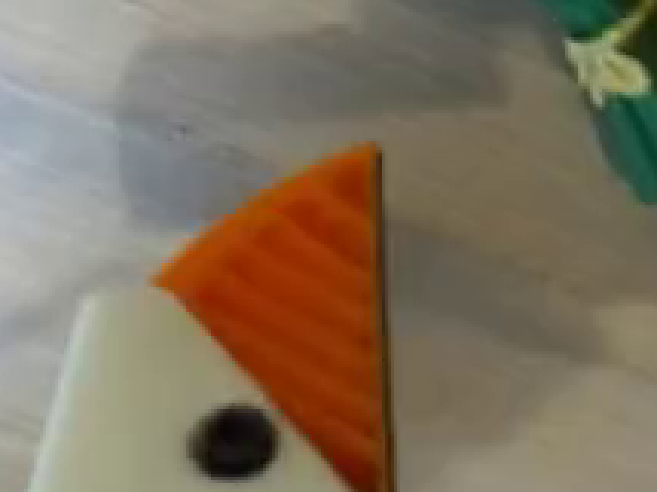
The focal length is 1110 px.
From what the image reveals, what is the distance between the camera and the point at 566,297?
288mm

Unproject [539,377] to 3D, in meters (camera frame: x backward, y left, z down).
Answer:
(-0.296, -0.056, 0.035)

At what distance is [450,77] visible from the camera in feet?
0.87

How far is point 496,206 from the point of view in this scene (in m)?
0.28

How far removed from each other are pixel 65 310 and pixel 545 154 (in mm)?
124

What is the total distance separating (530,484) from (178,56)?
15.1cm

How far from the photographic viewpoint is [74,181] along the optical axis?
0.27 m

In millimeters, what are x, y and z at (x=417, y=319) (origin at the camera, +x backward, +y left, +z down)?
(-286, -23, 19)

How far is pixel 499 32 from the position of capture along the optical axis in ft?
0.86

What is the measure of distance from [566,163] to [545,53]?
1.12 inches

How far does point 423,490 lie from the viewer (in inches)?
12.01

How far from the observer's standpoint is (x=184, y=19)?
254 millimetres

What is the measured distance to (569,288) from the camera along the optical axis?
287 mm

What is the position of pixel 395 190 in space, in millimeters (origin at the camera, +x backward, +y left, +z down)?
(-273, -17, -14)

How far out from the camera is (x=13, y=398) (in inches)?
11.17

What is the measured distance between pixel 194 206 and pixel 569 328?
103 millimetres
